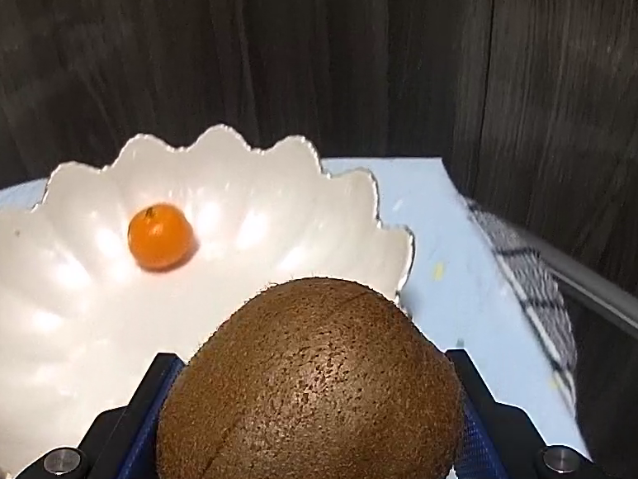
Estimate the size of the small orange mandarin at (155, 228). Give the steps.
Actual size ≈ 4.4 cm
Opposite edges: (145, 208), (174, 266)
Size in the image = sqrt((174 - 145)^2 + (266 - 208)^2) = 65 px
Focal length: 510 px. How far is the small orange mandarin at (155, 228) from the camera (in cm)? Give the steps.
Depth = focal length * actual size / size in the image = 510 * 4.4 / 65 = 34.5 cm
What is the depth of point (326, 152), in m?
0.63
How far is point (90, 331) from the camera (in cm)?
30.7
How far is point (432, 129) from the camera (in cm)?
46.3
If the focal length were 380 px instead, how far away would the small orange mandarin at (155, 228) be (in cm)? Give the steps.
Depth = focal length * actual size / size in the image = 380 * 4.4 / 65 = 25.7 cm
